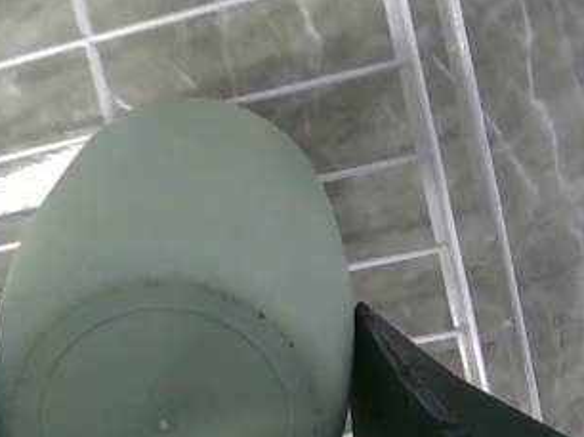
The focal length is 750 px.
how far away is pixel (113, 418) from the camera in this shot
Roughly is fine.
~0.11 meters
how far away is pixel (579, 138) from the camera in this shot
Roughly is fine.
~0.25 meters
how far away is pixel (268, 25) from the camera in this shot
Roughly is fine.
~0.25 meters
